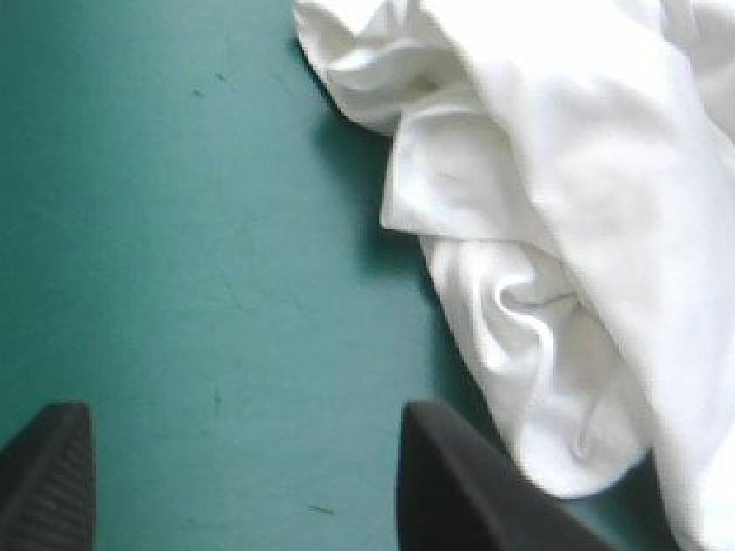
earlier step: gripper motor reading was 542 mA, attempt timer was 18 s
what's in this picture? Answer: a crumpled white cloth lies on a dark green surface, with two dark gripper fingers poking in at the bottom.
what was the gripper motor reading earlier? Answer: 542 mA
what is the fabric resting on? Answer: a green surface
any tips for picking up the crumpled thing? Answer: pinch a raised fold and lift slowly
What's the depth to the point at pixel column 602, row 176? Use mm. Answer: Close to 286 mm.
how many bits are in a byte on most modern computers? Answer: eight
